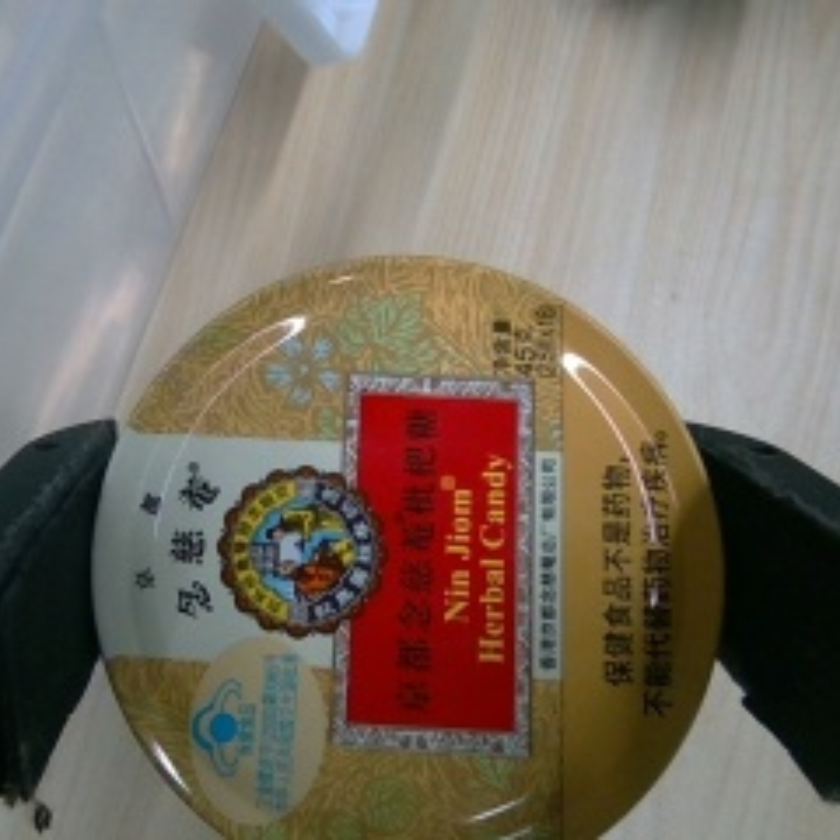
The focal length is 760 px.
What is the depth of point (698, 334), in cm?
20.3
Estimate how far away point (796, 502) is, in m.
0.077
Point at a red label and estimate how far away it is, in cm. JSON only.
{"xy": [432, 673], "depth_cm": 7.9}
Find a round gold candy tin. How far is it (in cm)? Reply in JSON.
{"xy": [411, 551], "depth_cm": 8.0}
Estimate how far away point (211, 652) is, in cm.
8.0
